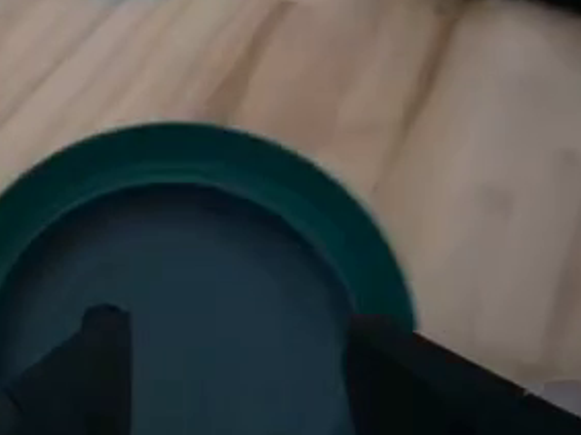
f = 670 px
**For this image, determine the depth of the spot at pixel (37, 48). (in inches) Tell me briefly.**
From the lens, the spot at pixel (37, 48) is about 20.0 inches away.

**For this image, determine the depth of the spot at pixel (518, 31). (in inches) Tell me briefly.**
From the lens, the spot at pixel (518, 31) is about 24.4 inches away.

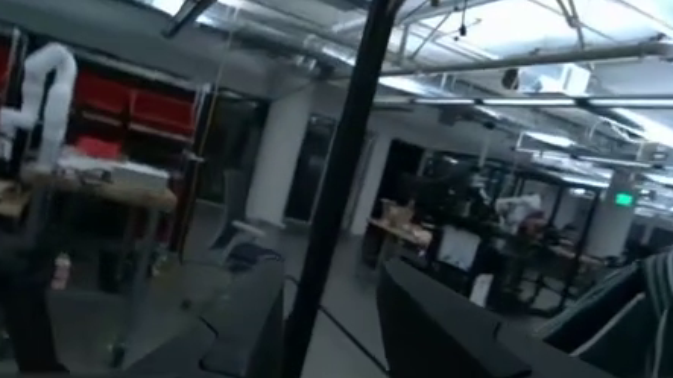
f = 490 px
**For this image, determine the depth of the spot at pixel (101, 334). (in inches) Tell me briefly.**
From the lens, the spot at pixel (101, 334) is about 115.8 inches away.

**For this image, determine the depth of the spot at pixel (189, 100). (in inches) Tell me briefly.**
From the lens, the spot at pixel (189, 100) is about 186.8 inches away.

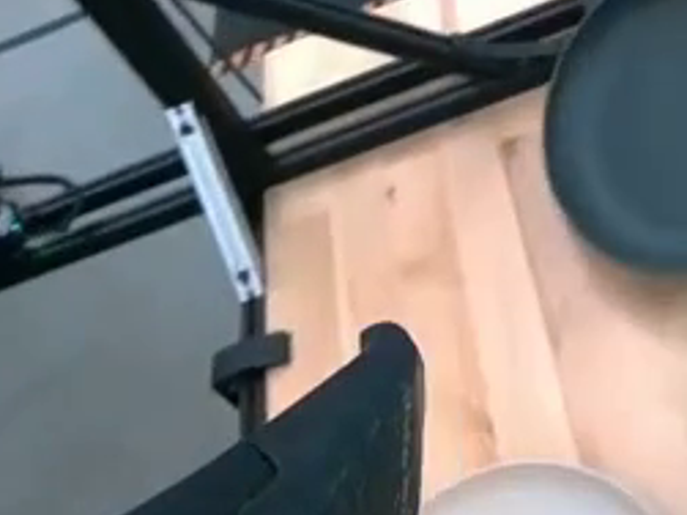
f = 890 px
**For this image, determine the depth of the spot at pixel (598, 357). (in inches) Tell me briefly.**
From the lens, the spot at pixel (598, 357) is about 20.8 inches away.

**For this image, determine the depth of the spot at pixel (12, 245). (in inches) Tell me briefly.**
From the lens, the spot at pixel (12, 245) is about 32.3 inches away.

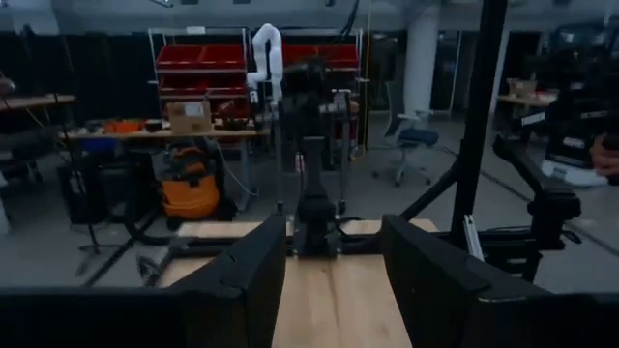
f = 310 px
**For this image, determine the depth of the spot at pixel (27, 60). (in inches) Tell me briefly.**
From the lens, the spot at pixel (27, 60) is about 142.5 inches away.

**For this image, determine the depth of the spot at pixel (427, 139). (in inches) Tell me briefly.**
From the lens, the spot at pixel (427, 139) is about 145.2 inches away.

